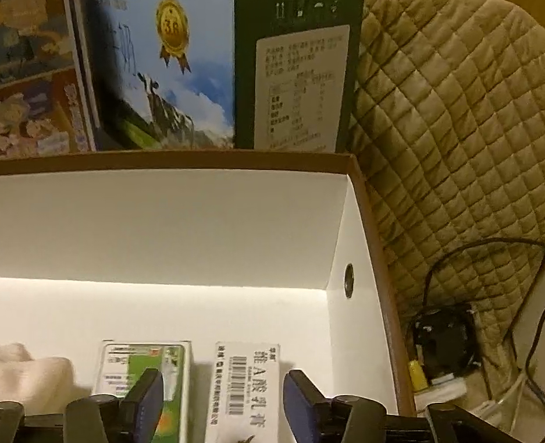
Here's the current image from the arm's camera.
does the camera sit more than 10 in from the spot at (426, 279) Yes
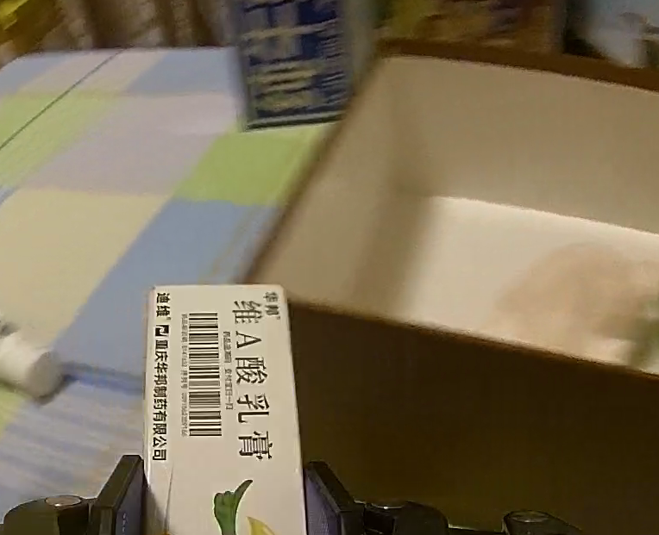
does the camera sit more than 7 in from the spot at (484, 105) Yes
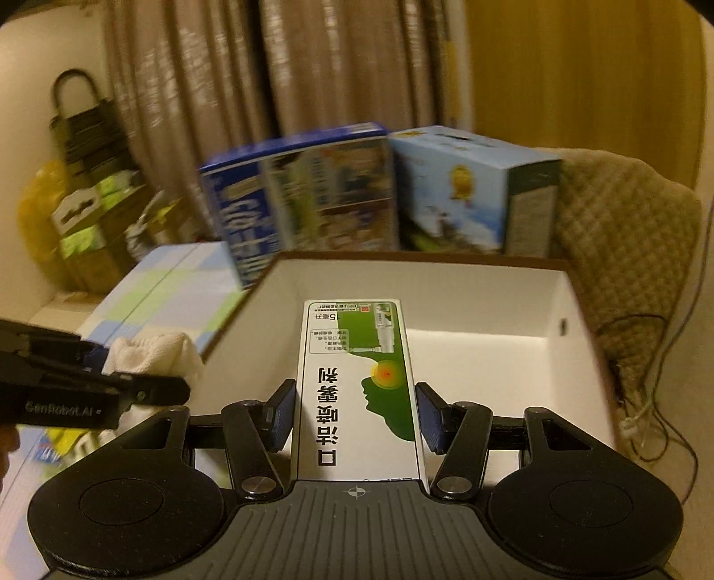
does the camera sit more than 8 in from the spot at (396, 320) No
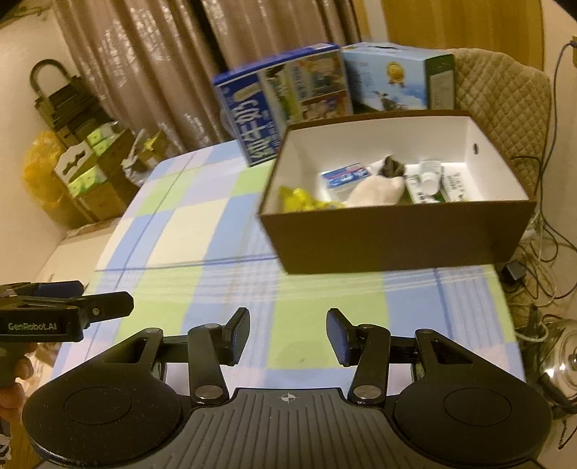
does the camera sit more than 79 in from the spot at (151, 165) No
